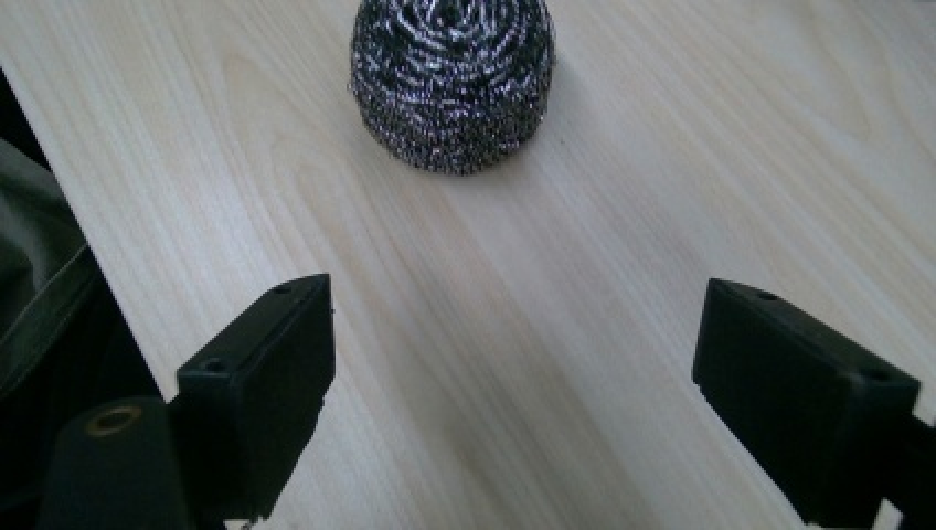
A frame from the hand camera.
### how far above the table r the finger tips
~3.9 cm

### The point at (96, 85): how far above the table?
~0.0 cm

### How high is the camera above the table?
~15.1 cm

